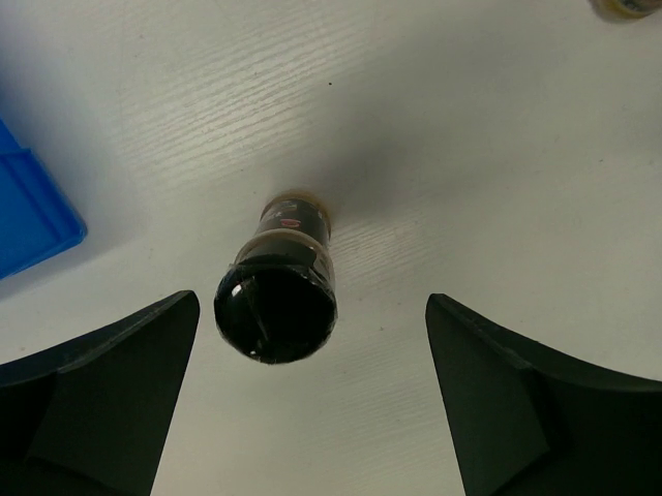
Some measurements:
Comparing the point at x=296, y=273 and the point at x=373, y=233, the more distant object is the point at x=373, y=233.
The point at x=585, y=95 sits 20.6 centimetres from the camera.
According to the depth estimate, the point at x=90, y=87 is 20.4 centimetres from the camera.
